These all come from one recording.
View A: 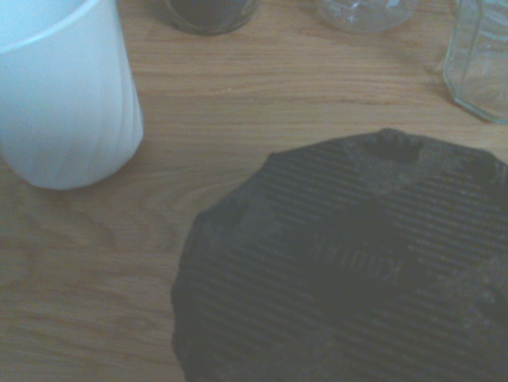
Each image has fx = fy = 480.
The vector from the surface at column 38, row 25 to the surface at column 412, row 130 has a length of 0.209 metres.
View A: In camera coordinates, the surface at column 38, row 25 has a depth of 0.253 metres.
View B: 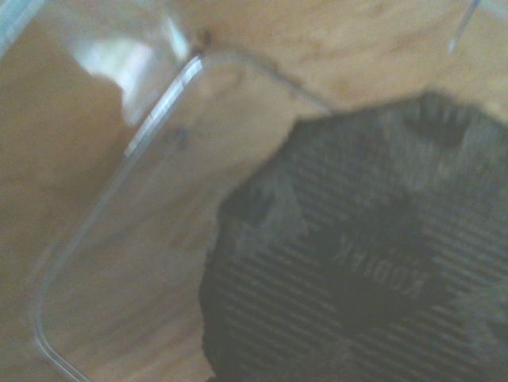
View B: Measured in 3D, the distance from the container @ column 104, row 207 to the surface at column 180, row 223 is 0.039 metres.
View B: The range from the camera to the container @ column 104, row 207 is 0.238 metres.
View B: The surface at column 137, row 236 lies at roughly 0.234 metres from the camera.
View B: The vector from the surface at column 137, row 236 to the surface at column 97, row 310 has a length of 0.038 metres.
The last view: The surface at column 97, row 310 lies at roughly 0.224 metres from the camera.
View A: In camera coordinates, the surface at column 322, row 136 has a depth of 0.276 metres.
